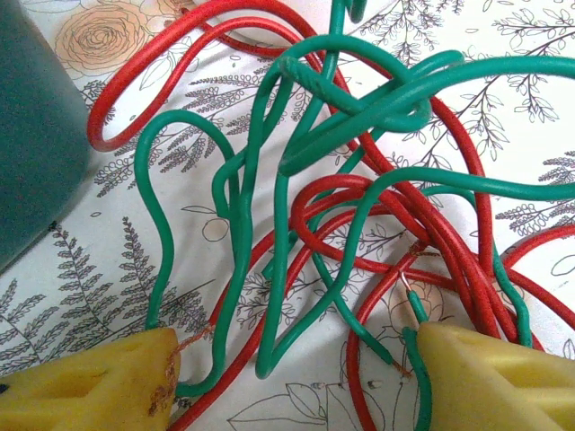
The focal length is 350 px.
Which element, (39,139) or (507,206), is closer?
(39,139)

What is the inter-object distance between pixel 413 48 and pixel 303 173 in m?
0.074

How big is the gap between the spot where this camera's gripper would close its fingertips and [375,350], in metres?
0.022

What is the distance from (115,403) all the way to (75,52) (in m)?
0.142

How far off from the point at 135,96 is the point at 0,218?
6.6 cm

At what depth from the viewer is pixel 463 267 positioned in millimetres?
91

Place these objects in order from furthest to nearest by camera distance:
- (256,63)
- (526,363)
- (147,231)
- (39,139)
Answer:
(256,63) → (147,231) → (39,139) → (526,363)

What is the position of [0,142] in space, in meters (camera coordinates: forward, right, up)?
(0.079, -0.067, 0.017)

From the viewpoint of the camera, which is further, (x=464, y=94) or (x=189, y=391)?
(x=464, y=94)

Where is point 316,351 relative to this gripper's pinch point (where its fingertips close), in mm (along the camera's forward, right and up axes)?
(4, 6, -4)

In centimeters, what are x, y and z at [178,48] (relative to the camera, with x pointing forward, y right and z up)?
(14.2, -4.6, 6.9)

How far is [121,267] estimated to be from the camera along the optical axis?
0.355ft

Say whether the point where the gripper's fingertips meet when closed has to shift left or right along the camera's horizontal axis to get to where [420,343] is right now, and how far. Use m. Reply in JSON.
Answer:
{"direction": "right", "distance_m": 0.032}

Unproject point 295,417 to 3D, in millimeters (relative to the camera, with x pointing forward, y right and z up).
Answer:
(92, 1, -53)

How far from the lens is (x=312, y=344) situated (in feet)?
0.324

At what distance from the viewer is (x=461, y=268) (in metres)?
0.093

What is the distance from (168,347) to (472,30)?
0.536 feet

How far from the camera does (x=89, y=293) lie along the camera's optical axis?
105mm

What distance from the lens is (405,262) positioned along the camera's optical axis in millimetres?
104

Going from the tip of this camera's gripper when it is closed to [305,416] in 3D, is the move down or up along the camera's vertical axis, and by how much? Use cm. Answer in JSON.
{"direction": "down", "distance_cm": 1.9}

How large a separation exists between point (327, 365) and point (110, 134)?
109 mm

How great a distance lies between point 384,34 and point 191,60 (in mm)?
79

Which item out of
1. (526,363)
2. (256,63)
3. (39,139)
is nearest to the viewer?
(526,363)

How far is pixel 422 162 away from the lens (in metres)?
0.120

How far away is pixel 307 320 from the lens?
0.099 meters

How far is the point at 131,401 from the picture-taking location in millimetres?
68

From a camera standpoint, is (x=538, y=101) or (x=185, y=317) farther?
(x=538, y=101)
